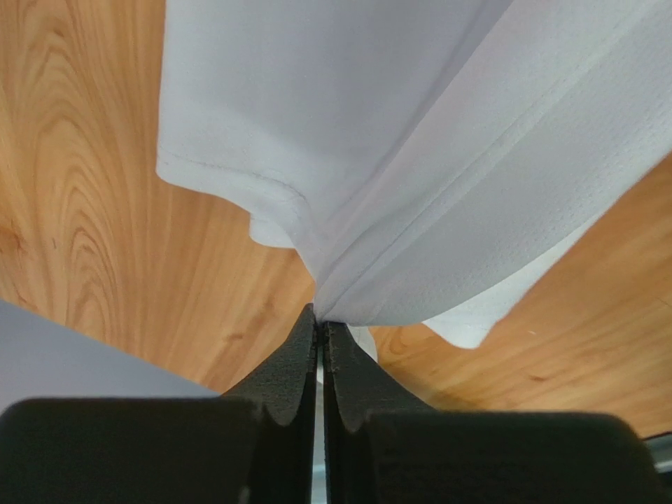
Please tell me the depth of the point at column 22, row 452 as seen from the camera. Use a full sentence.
From where the picture was taken, the point at column 22, row 452 is about 3 cm away.
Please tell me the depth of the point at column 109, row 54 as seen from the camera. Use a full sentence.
From where the picture was taken, the point at column 109, row 54 is about 18 cm away.
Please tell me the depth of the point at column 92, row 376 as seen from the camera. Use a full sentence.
From where the picture was taken, the point at column 92, row 376 is about 44 cm away.
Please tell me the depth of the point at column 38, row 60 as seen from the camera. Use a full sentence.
From where the picture was taken, the point at column 38, row 60 is about 19 cm away.
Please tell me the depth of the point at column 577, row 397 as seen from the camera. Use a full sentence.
From where the picture was taken, the point at column 577, row 397 is about 27 cm away.
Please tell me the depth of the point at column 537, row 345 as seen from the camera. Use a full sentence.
From where the picture was taken, the point at column 537, row 345 is about 25 cm away.
